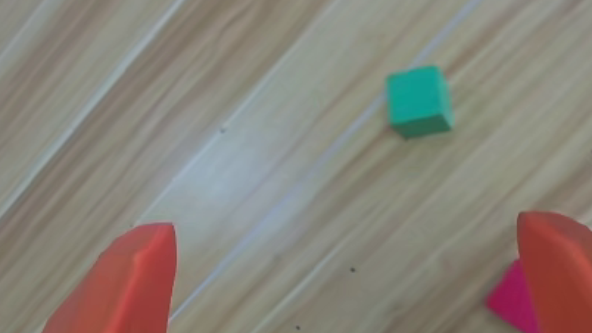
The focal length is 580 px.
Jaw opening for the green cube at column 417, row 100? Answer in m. 0.05 m
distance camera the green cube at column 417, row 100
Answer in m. 0.43 m
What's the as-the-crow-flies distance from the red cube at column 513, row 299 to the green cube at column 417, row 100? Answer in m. 0.16 m
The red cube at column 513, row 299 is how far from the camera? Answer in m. 0.38 m
